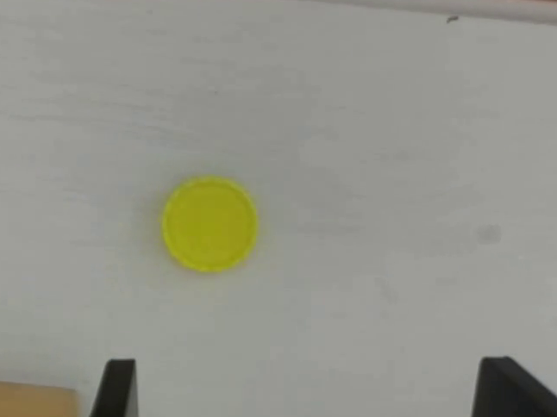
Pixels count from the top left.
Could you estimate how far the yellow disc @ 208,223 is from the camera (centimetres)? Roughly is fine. The yellow disc @ 208,223 sits about 21 cm away.
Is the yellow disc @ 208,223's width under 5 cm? yes
